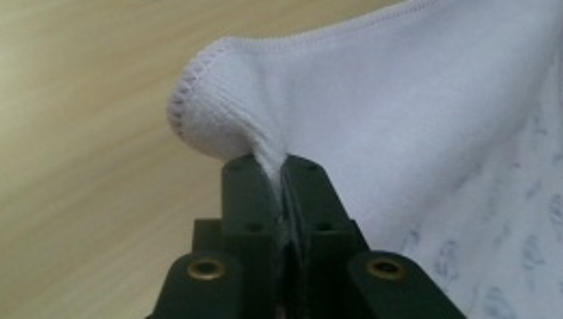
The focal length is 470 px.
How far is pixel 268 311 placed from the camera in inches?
3.05

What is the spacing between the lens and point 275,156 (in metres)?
0.102

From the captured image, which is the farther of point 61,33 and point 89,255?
point 61,33

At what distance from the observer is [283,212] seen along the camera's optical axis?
0.094 meters

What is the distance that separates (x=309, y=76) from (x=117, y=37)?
0.250 meters

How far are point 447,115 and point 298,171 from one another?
11.3 centimetres

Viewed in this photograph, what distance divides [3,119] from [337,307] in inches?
9.83

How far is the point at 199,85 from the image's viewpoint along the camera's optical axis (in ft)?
0.334

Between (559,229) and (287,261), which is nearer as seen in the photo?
(287,261)

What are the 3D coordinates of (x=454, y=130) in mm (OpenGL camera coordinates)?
(66, 11, -191)

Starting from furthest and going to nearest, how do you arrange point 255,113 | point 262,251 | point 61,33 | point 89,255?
1. point 61,33
2. point 89,255
3. point 255,113
4. point 262,251

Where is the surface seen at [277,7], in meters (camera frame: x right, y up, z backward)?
(-0.005, 0.142, -0.440)

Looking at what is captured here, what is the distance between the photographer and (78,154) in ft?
0.832

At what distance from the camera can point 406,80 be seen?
18.3cm

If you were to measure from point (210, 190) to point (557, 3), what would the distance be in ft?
0.702

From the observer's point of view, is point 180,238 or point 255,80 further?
point 180,238

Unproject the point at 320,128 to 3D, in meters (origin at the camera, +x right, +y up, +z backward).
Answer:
(0.011, 0.009, -0.141)

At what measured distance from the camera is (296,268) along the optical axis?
81 millimetres

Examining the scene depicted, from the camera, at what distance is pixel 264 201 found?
0.087m

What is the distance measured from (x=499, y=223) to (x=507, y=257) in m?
0.018

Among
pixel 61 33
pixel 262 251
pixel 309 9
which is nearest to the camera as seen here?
pixel 262 251

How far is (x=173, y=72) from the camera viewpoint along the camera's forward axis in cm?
33.0

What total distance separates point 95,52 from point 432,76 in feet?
0.762
